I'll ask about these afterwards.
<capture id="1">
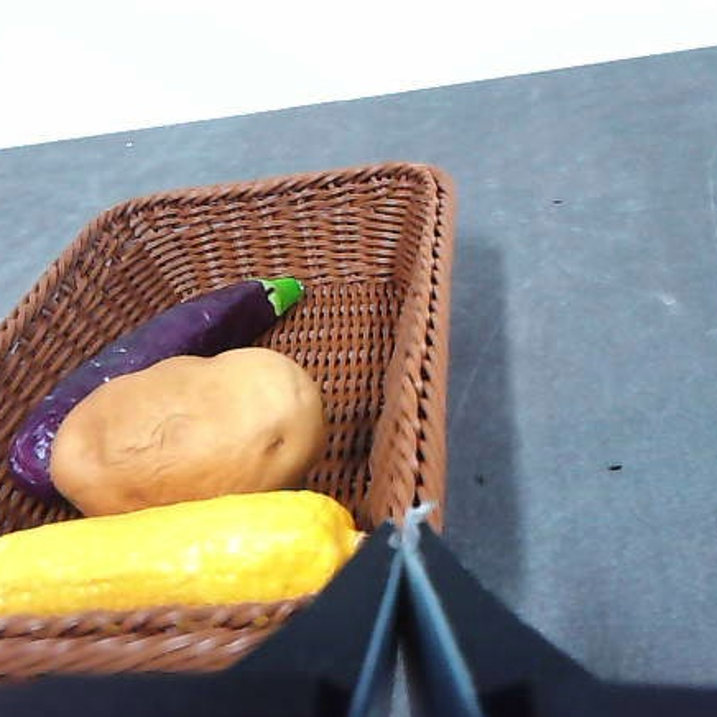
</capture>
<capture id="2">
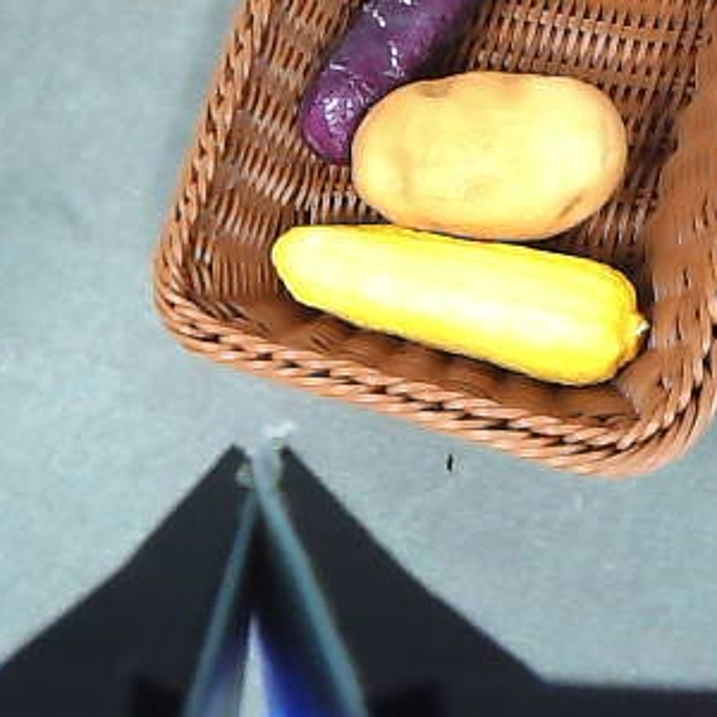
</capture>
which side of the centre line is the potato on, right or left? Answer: right
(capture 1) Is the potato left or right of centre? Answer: left
